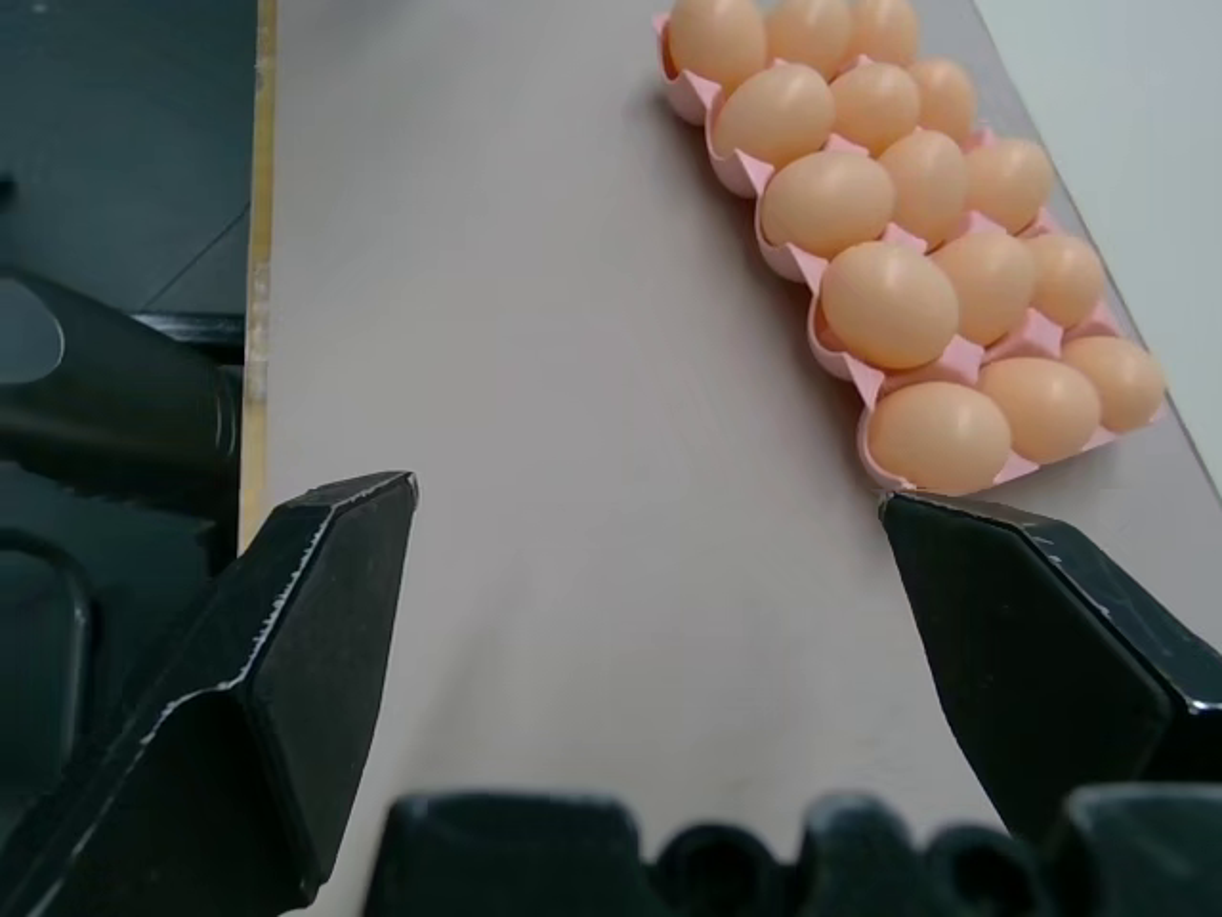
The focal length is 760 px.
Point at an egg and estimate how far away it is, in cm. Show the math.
Pixel: (936, 434)
Edge pixels: (879, 404), (1003, 467)
Span in the image = sqrt((1003 - 879)^2 + (467 - 404)^2) = 139 px
Actual span ≈ 4.3 cm
Depth = focal length * actual span / span in the image = 760 * 4.3 / 139 = 23.5 cm
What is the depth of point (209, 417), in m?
0.407
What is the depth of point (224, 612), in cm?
6.2
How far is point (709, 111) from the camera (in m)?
0.290
